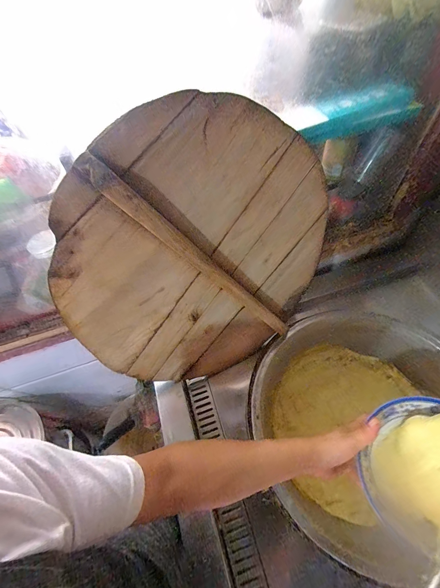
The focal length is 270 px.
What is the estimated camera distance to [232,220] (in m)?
0.491

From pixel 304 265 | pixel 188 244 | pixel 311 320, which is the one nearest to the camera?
pixel 188 244

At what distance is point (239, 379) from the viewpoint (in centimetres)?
74.4

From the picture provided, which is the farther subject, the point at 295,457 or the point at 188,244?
the point at 188,244

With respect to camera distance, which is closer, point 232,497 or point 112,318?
point 232,497

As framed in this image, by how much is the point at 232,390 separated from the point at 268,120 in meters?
0.632

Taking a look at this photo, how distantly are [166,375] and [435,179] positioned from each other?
0.802m

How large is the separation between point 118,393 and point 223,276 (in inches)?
31.34

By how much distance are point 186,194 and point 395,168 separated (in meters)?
0.526

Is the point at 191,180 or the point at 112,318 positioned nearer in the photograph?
the point at 191,180

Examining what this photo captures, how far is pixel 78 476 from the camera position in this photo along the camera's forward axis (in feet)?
0.848

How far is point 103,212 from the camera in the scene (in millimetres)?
390

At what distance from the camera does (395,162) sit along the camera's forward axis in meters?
0.629

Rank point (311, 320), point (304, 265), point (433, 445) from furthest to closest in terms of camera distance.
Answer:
point (311, 320) > point (304, 265) > point (433, 445)

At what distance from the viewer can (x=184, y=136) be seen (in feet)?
1.286

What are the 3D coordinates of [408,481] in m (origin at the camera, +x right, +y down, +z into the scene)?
(0.252, 0.251, 0.362)

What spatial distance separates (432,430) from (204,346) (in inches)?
16.72

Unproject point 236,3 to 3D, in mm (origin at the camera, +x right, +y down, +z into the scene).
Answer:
(28, -472, 440)

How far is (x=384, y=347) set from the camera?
76.6cm

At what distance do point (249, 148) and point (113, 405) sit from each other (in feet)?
3.585

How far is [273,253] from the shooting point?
0.572 meters

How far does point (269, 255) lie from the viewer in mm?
571

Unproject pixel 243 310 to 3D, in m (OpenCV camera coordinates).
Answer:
(0.054, 0.038, 0.618)
